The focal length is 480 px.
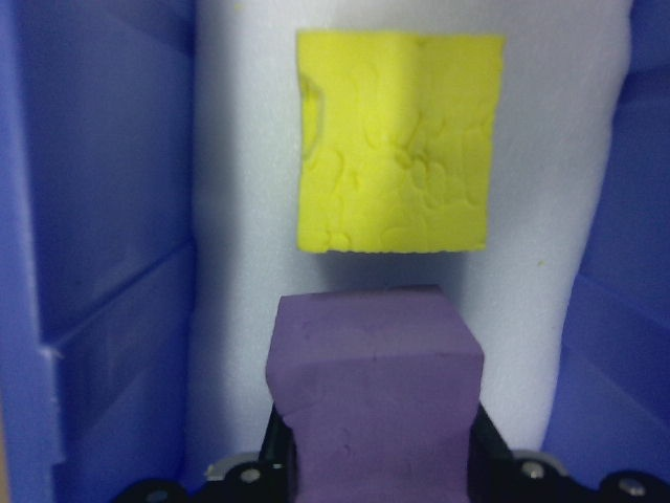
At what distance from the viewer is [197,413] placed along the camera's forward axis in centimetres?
23.1

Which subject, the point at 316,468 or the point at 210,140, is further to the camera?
the point at 210,140

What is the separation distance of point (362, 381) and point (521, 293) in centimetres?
12.3

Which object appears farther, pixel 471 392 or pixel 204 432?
pixel 204 432

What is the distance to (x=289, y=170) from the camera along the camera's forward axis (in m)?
0.206

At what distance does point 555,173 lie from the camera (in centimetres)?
20.8

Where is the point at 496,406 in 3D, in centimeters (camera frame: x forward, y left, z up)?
(23.1, -7.5, -7.4)

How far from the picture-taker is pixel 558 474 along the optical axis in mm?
107

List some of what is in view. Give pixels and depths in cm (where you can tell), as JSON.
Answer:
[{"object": "yellow block", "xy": [398, 157]}, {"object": "purple block", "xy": [371, 398], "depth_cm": 12.6}]

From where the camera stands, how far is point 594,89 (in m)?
0.201

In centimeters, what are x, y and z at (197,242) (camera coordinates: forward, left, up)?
(21.3, 6.2, 0.4)

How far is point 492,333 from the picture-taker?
22.3 cm

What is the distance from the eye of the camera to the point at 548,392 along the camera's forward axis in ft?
0.756

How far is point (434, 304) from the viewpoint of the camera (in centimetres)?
14.8

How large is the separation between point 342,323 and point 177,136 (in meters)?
0.101

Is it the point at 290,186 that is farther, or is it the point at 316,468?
the point at 290,186

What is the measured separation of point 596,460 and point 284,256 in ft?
0.505

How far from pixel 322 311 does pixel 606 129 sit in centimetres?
14.9
